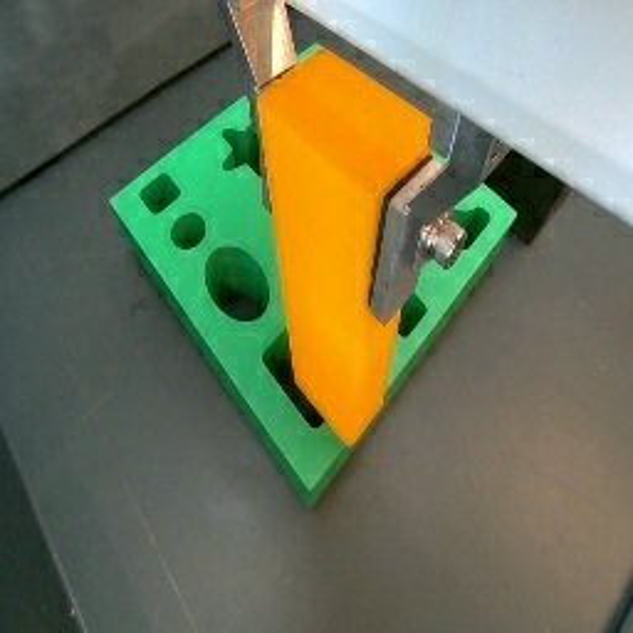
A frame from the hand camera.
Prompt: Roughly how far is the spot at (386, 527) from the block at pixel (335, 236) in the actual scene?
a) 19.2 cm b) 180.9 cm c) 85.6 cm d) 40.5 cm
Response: a

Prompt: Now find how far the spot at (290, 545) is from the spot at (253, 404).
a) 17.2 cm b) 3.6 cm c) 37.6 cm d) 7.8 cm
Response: d

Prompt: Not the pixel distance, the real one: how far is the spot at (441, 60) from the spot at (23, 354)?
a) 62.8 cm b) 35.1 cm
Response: b

